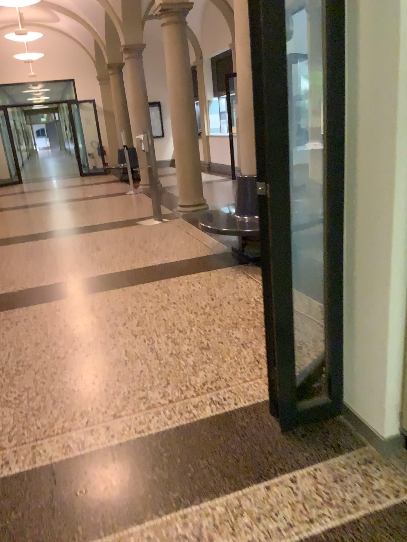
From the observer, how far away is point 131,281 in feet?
14.5

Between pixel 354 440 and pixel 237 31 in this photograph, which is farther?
pixel 237 31

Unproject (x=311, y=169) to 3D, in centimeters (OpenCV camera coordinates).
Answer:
(50, -44, 208)

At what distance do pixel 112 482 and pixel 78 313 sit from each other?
6.69 ft

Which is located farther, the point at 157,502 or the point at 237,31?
the point at 237,31

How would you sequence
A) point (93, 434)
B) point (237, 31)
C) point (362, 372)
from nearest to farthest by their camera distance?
point (362, 372) < point (93, 434) < point (237, 31)

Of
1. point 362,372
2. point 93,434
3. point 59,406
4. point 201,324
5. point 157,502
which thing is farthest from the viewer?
point 201,324

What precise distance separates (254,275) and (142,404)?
2.12 meters

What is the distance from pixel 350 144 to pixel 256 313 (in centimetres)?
191

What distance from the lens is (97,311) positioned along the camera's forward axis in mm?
3803

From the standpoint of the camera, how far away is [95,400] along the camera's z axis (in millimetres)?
2549

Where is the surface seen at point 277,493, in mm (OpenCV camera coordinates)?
(300, 913, 1810)

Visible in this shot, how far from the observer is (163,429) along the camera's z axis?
7.40 ft

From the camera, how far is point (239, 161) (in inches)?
179

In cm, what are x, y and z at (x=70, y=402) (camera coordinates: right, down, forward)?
(-75, 77, 255)

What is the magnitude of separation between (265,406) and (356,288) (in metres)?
0.83

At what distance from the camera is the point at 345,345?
2.07m

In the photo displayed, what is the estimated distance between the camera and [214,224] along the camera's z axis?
4.52 m

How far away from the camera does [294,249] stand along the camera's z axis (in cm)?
232

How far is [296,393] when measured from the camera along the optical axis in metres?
2.34

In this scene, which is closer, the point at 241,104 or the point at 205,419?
the point at 205,419

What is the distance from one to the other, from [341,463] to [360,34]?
1.70 meters

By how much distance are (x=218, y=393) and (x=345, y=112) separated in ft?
5.17
